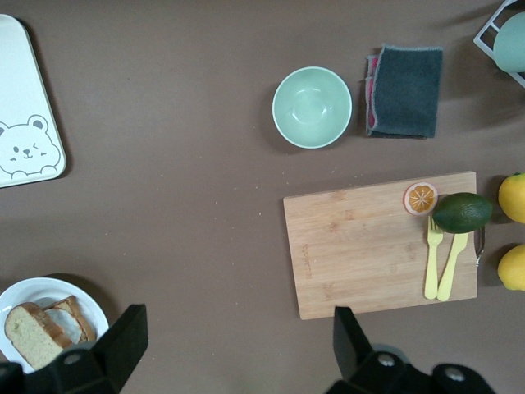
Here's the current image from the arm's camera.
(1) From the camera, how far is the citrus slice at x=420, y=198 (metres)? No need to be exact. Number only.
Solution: 0.53
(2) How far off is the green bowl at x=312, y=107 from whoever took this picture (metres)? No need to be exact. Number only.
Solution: 0.51
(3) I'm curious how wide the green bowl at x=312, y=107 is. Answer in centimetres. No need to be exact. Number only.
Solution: 12
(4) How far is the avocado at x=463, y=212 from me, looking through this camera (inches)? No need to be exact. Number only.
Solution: 19
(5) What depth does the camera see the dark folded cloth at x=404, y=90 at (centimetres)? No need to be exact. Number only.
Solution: 50
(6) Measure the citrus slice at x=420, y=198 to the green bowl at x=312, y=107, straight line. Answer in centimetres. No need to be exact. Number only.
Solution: 24
